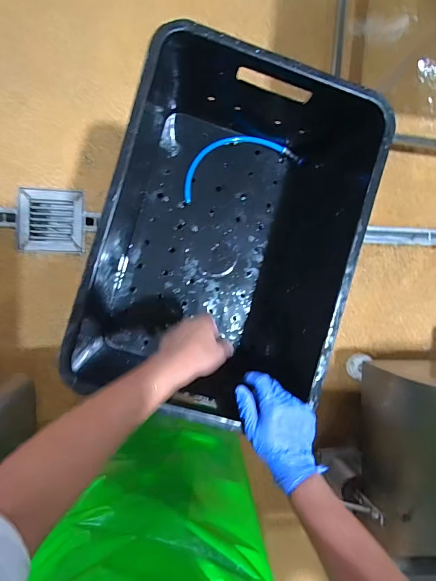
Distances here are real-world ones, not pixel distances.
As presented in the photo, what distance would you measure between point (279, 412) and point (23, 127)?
1139 mm

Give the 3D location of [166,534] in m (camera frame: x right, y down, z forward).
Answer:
(-0.075, 0.360, 0.551)

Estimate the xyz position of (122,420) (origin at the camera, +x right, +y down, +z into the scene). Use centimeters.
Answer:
(-9.9, 13.4, 38.5)

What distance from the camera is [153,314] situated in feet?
2.437

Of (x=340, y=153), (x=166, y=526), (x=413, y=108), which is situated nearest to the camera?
(x=166, y=526)

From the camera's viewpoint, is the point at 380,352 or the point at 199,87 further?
the point at 380,352

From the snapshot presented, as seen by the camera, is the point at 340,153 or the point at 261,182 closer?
the point at 340,153

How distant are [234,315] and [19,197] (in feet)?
2.719

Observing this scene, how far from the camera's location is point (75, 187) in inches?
45.91

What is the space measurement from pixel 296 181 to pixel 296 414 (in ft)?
1.493

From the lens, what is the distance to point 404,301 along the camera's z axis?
4.337 ft

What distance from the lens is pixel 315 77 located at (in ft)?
1.720

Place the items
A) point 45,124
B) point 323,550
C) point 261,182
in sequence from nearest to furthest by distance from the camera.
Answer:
1. point 323,550
2. point 261,182
3. point 45,124

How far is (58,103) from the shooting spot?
3.726ft

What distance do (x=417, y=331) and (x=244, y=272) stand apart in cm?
88.4

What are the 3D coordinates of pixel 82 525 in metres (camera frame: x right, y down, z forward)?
(-0.197, 0.342, 0.544)

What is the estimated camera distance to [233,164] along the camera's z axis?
2.419 ft

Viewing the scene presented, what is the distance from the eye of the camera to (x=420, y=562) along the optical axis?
877 millimetres

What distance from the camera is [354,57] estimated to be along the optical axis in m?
1.243

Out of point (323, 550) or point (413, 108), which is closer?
point (323, 550)

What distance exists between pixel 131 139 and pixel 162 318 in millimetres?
362

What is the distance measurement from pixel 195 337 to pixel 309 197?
1.322 ft

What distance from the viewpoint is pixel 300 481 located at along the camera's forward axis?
475 millimetres
